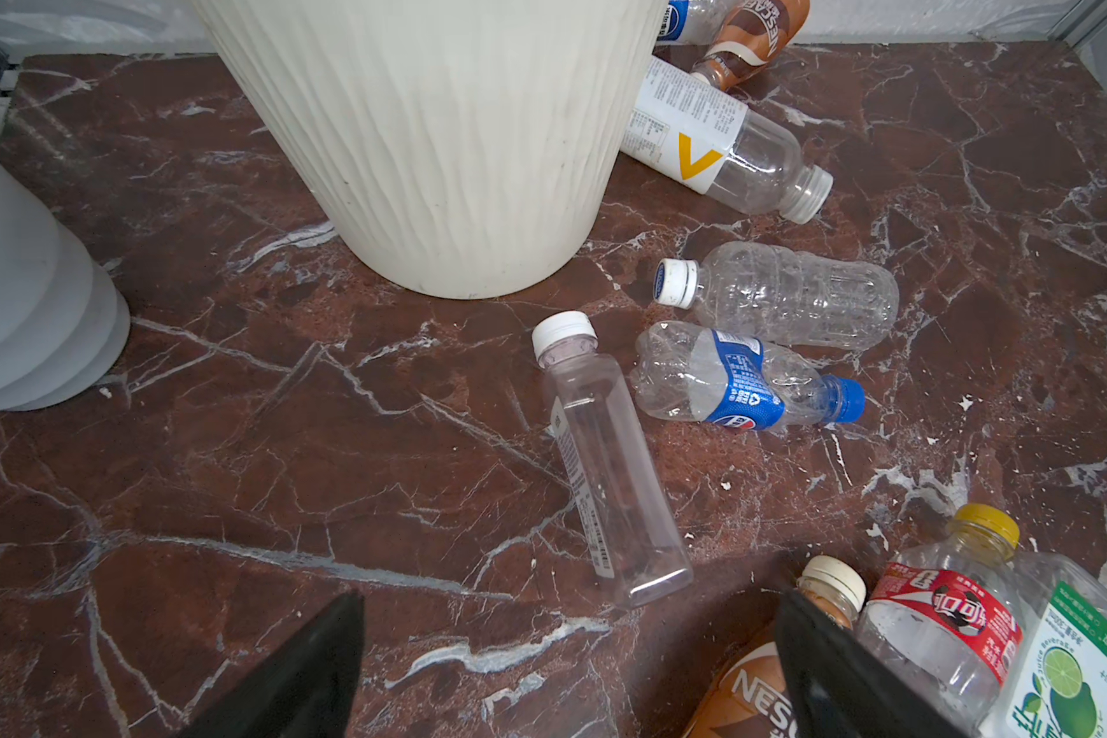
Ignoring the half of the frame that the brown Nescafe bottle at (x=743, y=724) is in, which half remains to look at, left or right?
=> left
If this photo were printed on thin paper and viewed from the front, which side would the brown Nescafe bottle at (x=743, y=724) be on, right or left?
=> right
